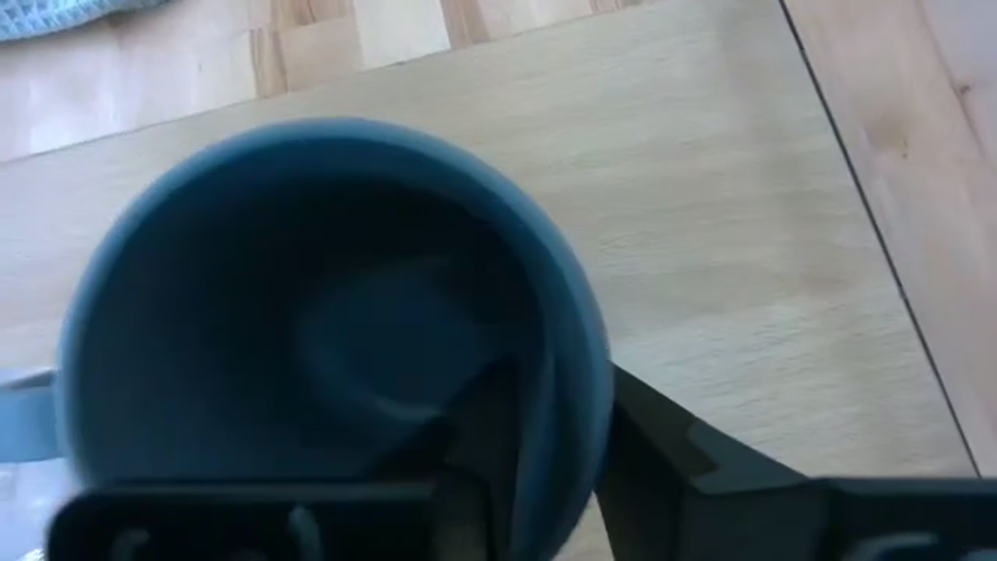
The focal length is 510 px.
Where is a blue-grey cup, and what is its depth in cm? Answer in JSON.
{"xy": [331, 267], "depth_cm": 13.4}
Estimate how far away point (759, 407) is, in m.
0.163
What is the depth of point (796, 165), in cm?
17.9
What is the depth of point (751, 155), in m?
0.181
